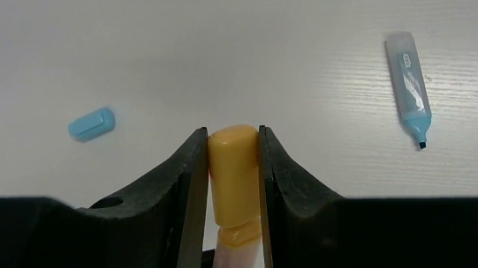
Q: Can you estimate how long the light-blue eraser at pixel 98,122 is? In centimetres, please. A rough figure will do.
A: Around 5 cm.
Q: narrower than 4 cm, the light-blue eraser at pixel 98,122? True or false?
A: True.
